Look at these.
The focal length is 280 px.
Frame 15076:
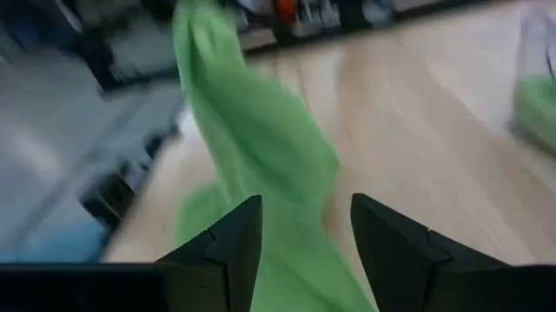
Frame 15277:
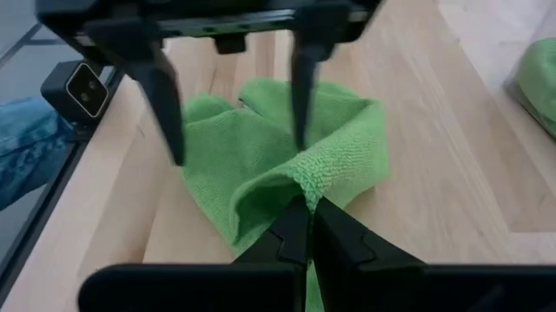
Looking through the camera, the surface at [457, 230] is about 0.217 m away.
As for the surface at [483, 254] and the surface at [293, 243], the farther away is the surface at [483, 254].
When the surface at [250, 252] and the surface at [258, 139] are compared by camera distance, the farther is the surface at [258, 139].
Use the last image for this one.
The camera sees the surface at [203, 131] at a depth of 0.258 m.
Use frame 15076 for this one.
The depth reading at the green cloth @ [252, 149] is 0.211 m.
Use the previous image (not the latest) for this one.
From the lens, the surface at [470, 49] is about 0.437 m away.
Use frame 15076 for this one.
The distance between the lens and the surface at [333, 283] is 0.214 m.
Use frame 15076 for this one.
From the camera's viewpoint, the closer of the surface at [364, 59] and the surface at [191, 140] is the surface at [191, 140].
